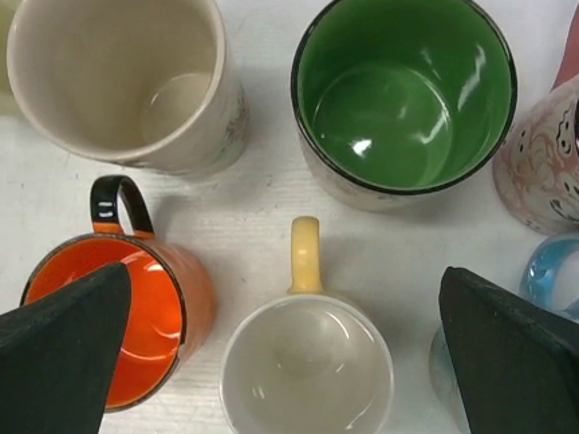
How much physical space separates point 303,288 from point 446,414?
0.505 feet

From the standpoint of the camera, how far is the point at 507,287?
13.15 inches

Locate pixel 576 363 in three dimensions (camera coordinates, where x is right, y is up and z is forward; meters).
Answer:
(0.044, -0.022, 0.080)

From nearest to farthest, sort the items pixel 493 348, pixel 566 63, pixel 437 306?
pixel 493 348, pixel 566 63, pixel 437 306

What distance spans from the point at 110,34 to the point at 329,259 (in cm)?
18.4

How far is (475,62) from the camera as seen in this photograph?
259 millimetres

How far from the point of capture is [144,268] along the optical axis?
34.2cm

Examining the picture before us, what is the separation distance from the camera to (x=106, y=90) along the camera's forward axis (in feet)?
0.96

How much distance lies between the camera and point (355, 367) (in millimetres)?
319

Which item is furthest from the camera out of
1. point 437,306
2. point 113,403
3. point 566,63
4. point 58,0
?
point 437,306

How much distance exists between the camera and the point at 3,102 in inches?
11.89

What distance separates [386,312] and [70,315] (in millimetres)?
256

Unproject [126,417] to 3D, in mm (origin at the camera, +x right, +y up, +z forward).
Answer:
(-106, -131, 345)

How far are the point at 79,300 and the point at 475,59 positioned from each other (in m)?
0.22

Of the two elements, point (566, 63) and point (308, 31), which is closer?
point (308, 31)

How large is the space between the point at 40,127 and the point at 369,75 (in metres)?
0.20

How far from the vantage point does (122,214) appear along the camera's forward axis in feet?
1.16

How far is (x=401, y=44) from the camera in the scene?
0.30 meters

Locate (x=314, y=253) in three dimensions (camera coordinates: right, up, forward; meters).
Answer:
(0.012, -0.017, 0.252)

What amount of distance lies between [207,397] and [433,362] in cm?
14.6

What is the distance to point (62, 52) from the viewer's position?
24.4 centimetres

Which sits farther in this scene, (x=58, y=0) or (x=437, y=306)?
(x=437, y=306)

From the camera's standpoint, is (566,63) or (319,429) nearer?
(319,429)
